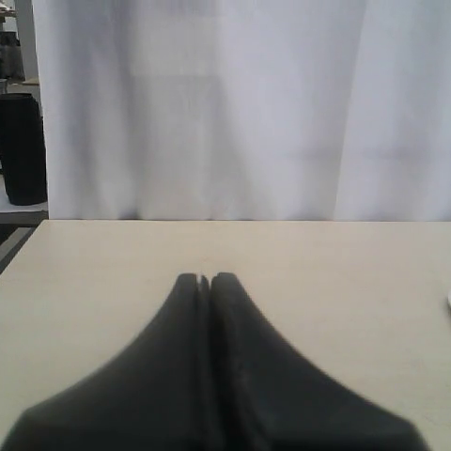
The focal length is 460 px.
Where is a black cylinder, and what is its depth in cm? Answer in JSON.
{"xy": [17, 117], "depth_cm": 71.0}
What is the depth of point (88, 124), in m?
0.634
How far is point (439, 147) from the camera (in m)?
0.672
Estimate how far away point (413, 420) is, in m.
0.373
